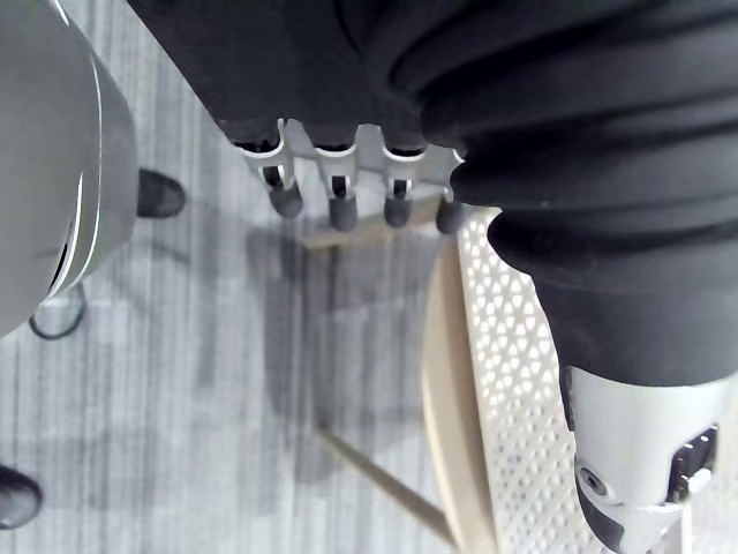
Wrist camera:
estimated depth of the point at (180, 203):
22.4 inches
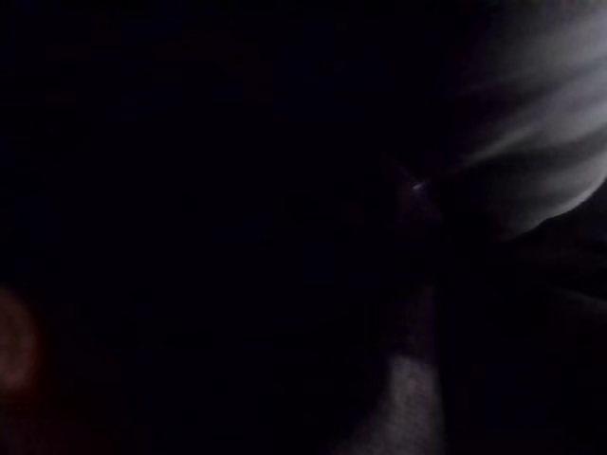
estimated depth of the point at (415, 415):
2.7 inches
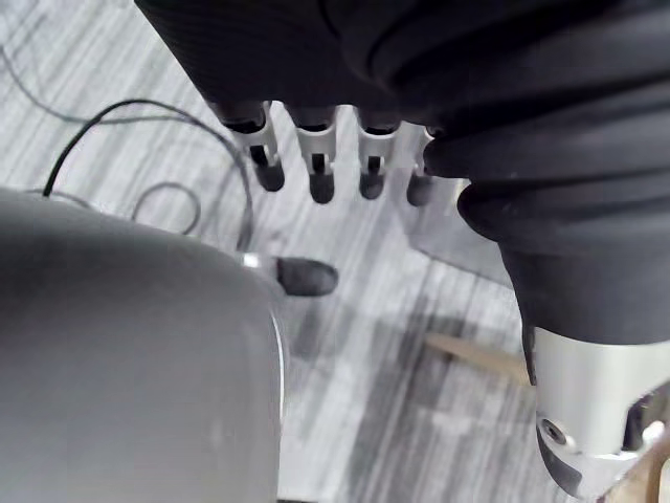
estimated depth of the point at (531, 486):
23.6 inches
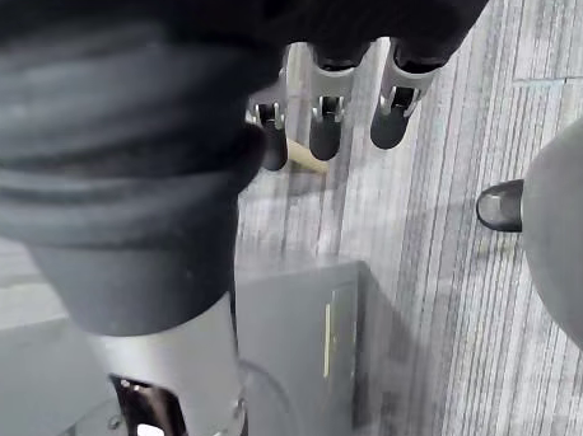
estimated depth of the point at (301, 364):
17.5 inches
